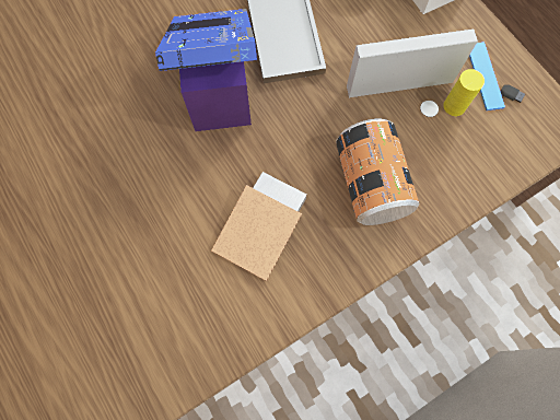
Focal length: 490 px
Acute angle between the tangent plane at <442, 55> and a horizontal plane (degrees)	90
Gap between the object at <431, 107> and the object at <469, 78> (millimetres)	8
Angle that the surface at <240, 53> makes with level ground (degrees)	48
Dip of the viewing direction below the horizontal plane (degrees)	72
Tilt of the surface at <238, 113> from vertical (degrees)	0
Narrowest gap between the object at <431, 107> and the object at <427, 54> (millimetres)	22
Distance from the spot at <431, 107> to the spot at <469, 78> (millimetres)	69
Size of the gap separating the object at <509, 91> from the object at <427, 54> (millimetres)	63
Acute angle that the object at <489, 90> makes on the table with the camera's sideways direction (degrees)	82
